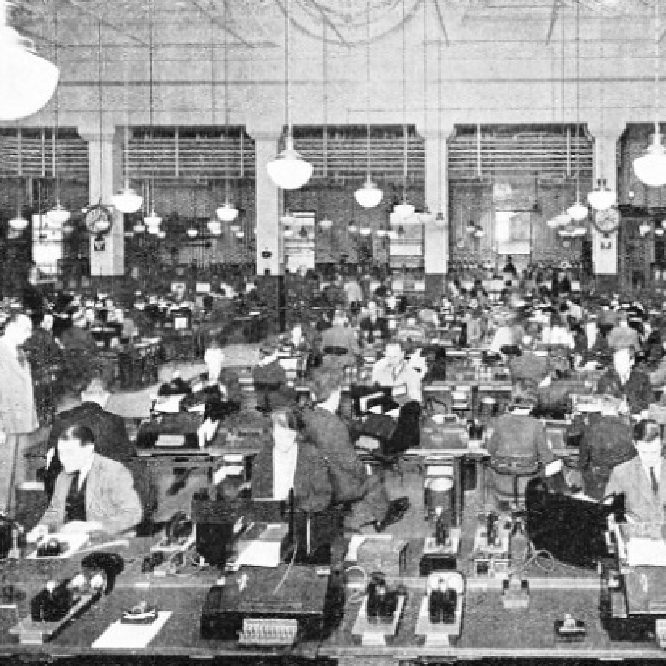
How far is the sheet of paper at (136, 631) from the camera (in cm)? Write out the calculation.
Endpoints: (91, 647), (172, 612)
Actual size ≈ 35.4 cm
Apparent size = √((172 - 91)² + (647 - 612)²) = 88 px
Focal length ≈ 1020 px
Distance = focal length × actual size / apparent size = 1020 × 35.4 / 88 = 410.3 cm
